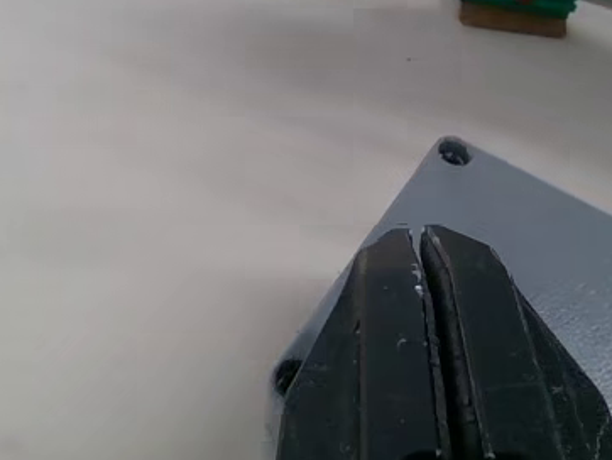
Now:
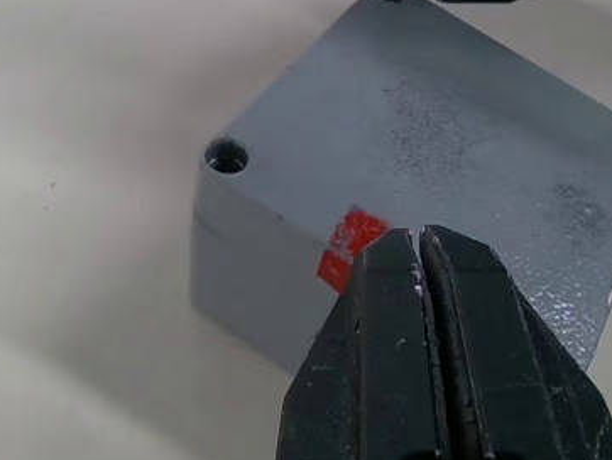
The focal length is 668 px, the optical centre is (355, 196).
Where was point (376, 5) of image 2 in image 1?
[440, 169]
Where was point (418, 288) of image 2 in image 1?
on the gripper
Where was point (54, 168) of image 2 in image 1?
[116, 348]
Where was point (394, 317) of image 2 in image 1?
on the gripper
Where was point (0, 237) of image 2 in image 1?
[66, 434]
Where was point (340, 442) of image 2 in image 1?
on the gripper
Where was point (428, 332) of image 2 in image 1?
on the gripper
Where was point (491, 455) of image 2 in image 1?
on the gripper
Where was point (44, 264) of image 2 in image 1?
out of view
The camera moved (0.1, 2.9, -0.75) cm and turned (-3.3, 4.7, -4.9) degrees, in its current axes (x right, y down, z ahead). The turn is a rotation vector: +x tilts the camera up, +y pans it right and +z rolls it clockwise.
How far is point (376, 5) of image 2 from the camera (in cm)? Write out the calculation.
Same point in image 1: (440, 169)
Lens distortion: small
Without the rotation = (440, 169) rotated by (3.3, -4.7, 4.9) degrees = (389, 136)
Shift in y = 136 − 5 = 131 px
Pixels from centre = 136 − 196 = -60 px
Depth = (focal length × move down − pixels from centre × move ahead) / shift = (668 × 2.9 − (-60) × (-0.75)) / 131 = (1937.2 − 45) / 131 = 1892.2 / 131 = 14.4 cm
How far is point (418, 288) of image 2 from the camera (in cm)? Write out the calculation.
Same point in image 1: it moves with the camera, so can't triangulate
Depth by eye ≈ 7.5 cm
